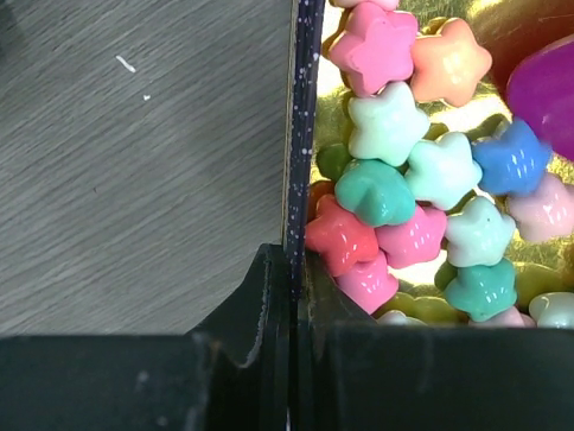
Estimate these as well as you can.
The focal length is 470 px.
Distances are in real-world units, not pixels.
[request] Measure the straight-line distance from the point at (396, 261) to the point at (186, 73). Round it.
[reply] 12 centimeters
[request] Nearer to camera: the point at (535, 86), or the point at (189, 103)?
[reply] the point at (535, 86)
[request] Tell me how far into the scene the point at (464, 19) sits, measured from the camera. Round it.
[reply] 14 centimeters
[request] What distance separates the point at (396, 261) from the camera? Round it.
[reply] 16 centimeters
[request] More than 9 centimeters between the camera and the point at (186, 73)? Write 1 for yes and 0 for no.
[reply] 1
